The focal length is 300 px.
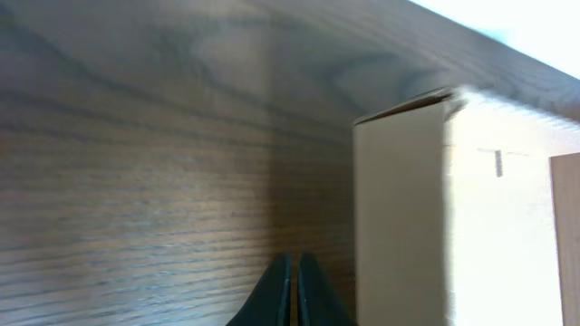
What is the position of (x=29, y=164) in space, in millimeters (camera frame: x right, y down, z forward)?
(-124, 0, 137)

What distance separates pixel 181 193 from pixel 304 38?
14.8cm

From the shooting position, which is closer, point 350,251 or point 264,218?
point 264,218

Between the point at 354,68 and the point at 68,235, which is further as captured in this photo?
the point at 354,68

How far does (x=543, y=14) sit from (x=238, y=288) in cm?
47.3

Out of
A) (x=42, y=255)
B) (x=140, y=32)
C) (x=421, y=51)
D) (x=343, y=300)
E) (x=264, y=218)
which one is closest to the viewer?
(x=42, y=255)

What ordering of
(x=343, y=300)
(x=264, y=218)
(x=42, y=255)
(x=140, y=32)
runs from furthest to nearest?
(x=343, y=300) → (x=264, y=218) → (x=140, y=32) → (x=42, y=255)

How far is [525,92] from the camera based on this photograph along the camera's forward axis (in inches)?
17.81

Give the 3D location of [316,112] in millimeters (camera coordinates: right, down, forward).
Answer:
(19, -40, 230)

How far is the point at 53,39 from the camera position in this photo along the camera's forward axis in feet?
0.476

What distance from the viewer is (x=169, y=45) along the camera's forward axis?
17.5 cm

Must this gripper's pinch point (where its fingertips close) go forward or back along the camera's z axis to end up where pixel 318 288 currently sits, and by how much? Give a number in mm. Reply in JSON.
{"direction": "back", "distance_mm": 27}

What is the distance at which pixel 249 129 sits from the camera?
0.199m

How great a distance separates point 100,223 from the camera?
0.150 metres

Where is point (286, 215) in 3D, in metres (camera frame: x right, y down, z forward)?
(-0.004, 0.037, 0.209)

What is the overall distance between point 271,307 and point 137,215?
127 mm

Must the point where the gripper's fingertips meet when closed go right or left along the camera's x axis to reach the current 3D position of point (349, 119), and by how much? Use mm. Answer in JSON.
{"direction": "right", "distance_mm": 49}

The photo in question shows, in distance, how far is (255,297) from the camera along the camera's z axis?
0.210ft

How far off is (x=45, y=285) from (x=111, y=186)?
0.172 ft

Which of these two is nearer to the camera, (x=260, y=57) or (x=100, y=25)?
(x=100, y=25)

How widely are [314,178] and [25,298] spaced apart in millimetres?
173

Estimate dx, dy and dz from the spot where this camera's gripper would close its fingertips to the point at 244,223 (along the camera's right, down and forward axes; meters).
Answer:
(-0.030, 0.005, 0.096)

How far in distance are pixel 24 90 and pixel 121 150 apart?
0.049 m

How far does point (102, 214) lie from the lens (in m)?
0.151

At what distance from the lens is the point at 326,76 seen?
0.783 ft

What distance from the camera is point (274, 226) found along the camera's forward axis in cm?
20.3

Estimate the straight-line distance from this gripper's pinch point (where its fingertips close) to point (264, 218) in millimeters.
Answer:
106
